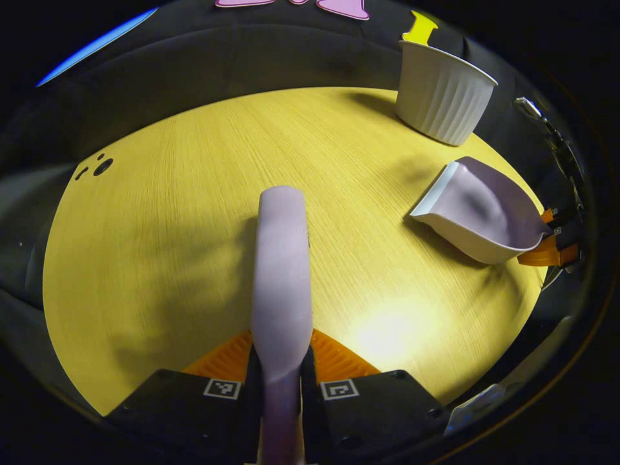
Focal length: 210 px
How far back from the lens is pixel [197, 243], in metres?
0.175 metres

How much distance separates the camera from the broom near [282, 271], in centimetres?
11.9 centimetres

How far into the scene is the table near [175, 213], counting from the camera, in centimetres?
19.1 centimetres

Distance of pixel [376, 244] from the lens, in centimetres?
18.9 centimetres

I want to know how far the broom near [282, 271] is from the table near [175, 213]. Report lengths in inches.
6.2 inches

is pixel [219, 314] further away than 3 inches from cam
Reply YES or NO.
YES

